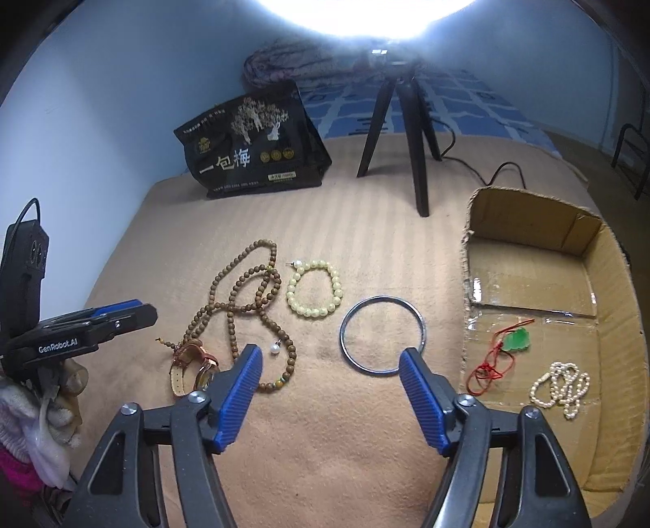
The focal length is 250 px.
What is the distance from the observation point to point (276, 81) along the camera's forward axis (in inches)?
30.27

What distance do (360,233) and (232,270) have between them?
15.9cm

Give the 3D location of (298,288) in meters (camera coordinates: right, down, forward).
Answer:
(-0.028, 0.006, 0.252)

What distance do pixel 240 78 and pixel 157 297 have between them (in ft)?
3.317

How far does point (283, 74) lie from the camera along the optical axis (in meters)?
0.740

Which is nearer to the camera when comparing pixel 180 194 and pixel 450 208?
pixel 450 208

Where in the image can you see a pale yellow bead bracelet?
(315, 288)

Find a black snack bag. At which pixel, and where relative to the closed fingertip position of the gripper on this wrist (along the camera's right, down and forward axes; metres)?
(252, 150), offset (-0.114, -0.236, 0.201)

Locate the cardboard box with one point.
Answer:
[609, 260]

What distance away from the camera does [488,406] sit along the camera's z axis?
0.459ft

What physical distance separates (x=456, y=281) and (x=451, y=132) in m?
0.367

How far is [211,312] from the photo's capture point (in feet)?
0.858

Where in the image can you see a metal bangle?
(382, 335)

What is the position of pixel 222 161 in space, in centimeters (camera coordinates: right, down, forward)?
(-17.6, -20.4, 35.7)

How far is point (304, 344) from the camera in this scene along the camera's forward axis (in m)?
0.216

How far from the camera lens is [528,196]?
163mm

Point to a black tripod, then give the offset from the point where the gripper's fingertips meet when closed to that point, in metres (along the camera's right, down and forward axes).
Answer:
(415, 141), offset (0.096, -0.191, 0.100)

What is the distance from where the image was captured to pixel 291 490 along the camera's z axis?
0.144m

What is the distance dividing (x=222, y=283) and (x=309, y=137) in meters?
0.223

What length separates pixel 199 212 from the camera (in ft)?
1.308

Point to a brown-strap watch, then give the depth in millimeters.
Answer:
[191,368], 227 millimeters

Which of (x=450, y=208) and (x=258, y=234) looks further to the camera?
(x=258, y=234)

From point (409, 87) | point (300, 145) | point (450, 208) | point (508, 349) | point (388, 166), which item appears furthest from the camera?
point (388, 166)
